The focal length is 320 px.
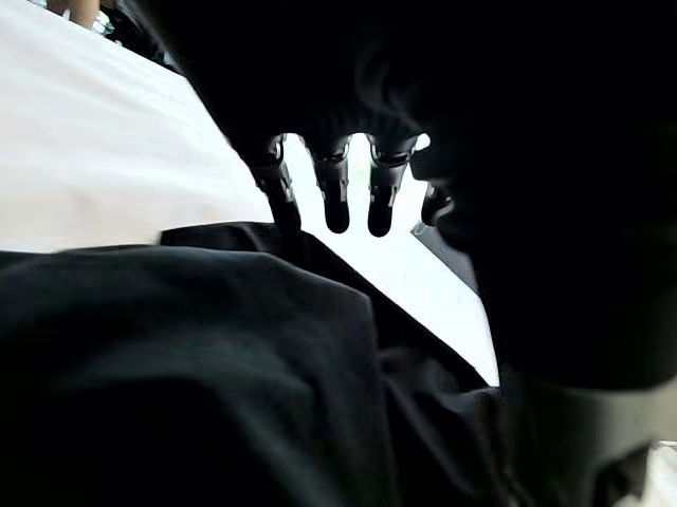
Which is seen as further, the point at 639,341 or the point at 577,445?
the point at 577,445

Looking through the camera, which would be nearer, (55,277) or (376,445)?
(55,277)

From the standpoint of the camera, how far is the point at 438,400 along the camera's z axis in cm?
17.9

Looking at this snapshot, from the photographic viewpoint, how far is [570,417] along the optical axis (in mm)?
82

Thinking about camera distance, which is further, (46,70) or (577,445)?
(46,70)

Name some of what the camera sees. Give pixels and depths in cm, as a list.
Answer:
- dark cloth (190,369): 10.0 cm

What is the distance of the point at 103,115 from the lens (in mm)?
280

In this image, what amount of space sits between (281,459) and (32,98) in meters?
0.313

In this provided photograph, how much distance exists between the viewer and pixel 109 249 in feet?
0.400

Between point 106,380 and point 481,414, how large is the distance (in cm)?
17.3

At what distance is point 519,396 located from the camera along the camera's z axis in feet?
0.274

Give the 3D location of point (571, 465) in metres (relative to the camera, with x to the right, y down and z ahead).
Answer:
(0.062, 0.056, 0.088)

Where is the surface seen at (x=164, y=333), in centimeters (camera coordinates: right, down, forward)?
(-6.1, 2.3, 10.7)

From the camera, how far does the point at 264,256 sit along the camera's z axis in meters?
0.155

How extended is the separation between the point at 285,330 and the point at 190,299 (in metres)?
0.039

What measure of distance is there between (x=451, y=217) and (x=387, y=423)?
12.4 centimetres

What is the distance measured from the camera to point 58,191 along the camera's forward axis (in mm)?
193

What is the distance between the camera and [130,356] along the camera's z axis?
0.096 metres
